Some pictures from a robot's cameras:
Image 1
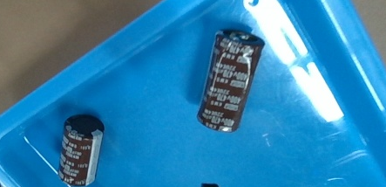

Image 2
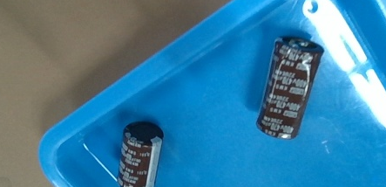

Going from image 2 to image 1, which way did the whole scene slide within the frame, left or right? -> left
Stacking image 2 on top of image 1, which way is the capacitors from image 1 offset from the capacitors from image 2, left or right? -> left
